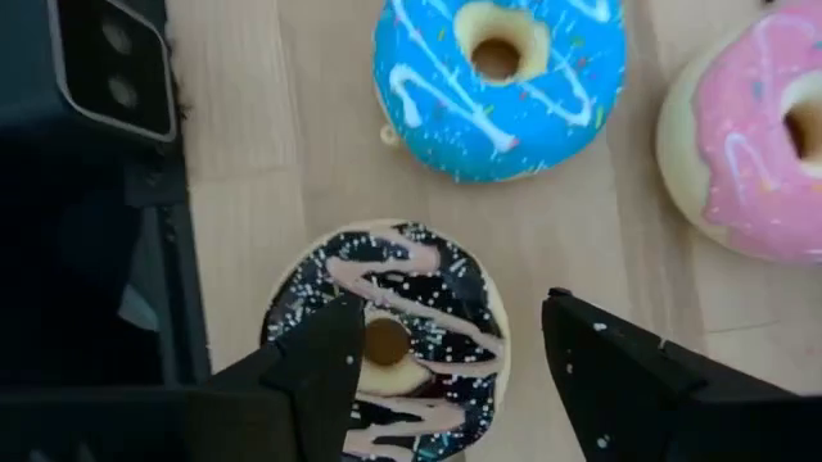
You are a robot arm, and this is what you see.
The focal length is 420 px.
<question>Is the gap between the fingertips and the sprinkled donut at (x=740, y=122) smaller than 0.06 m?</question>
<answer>no</answer>
